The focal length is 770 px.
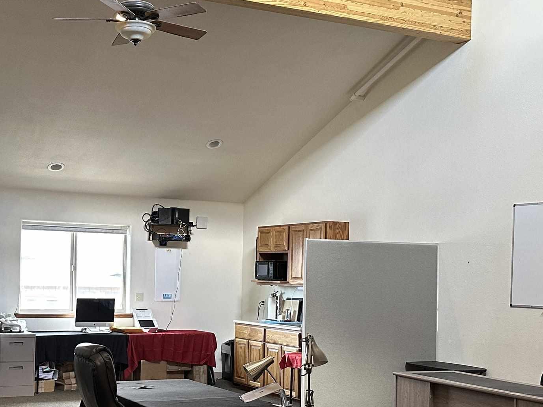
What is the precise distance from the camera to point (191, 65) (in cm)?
741

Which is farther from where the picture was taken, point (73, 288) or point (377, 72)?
point (73, 288)

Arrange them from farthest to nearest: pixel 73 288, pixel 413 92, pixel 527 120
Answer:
pixel 73 288 → pixel 413 92 → pixel 527 120

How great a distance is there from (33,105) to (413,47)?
12.2ft

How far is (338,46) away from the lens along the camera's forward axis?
25.0ft

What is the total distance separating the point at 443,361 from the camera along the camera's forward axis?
7.26m

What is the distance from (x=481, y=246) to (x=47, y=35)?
418 cm

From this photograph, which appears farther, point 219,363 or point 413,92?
point 219,363

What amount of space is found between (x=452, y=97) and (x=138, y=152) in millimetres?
3478

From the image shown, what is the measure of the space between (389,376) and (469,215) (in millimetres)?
1616

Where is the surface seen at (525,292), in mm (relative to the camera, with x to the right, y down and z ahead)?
(2025, 736, 6514)

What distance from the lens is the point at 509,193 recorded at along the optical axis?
6751mm

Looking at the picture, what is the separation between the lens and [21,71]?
6.99 meters

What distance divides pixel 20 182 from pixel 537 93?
5713mm

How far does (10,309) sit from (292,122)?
4031 mm

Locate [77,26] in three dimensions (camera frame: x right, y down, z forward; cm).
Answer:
(-167, -152, 659)

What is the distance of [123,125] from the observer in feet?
26.9

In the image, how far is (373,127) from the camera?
832 cm

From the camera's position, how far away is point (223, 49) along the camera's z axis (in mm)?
7259

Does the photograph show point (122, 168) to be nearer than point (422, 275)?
No

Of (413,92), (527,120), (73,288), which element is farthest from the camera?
(73,288)

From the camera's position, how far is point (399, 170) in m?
7.94

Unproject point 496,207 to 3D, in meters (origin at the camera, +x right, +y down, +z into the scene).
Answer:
(1.87, 0.06, 6.85)
